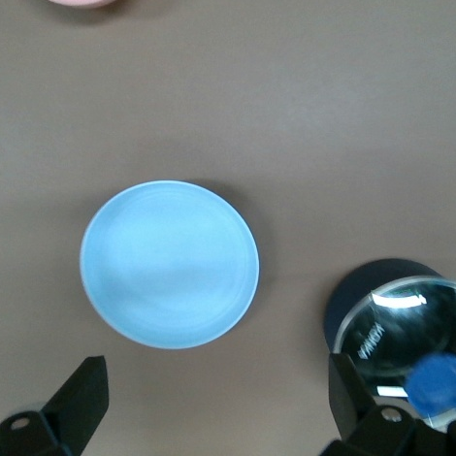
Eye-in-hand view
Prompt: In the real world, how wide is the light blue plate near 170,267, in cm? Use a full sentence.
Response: Width-wise, the light blue plate near 170,267 comes in at 19.7 cm.

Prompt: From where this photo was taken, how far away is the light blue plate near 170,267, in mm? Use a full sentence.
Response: Seen from the camera, the light blue plate near 170,267 lies at a depth of 438 mm.

